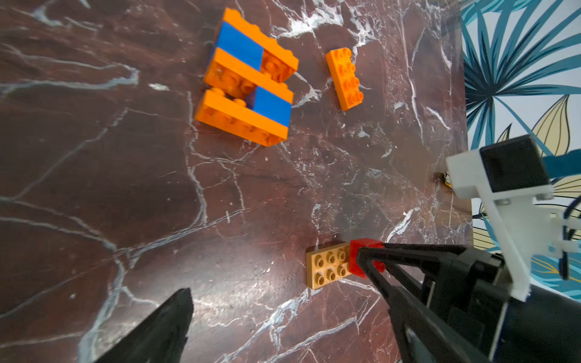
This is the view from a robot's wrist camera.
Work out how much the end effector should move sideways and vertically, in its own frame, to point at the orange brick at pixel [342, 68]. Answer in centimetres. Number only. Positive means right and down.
[+6.0, -9.0]
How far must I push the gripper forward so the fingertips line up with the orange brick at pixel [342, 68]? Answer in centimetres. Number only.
20.0
